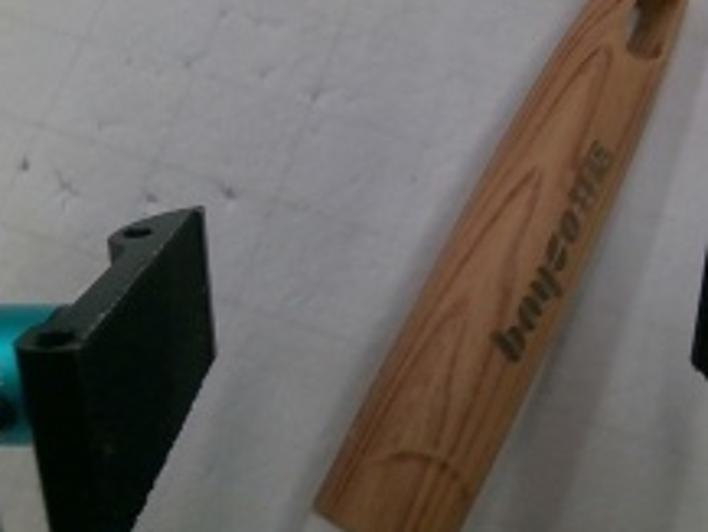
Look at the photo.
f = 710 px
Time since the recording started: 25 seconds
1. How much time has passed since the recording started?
25 seconds have passed since the recording started.
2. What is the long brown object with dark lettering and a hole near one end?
A wooden handle
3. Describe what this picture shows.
A wooden handle with dark printed lettering lies on a whitish surface between the black jaws of an open gripper, with a teal part visible at the left edge.
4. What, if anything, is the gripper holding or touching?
The gripper isn't holding or touching anything.
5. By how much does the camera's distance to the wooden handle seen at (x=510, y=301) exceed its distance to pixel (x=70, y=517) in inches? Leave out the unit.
1.3
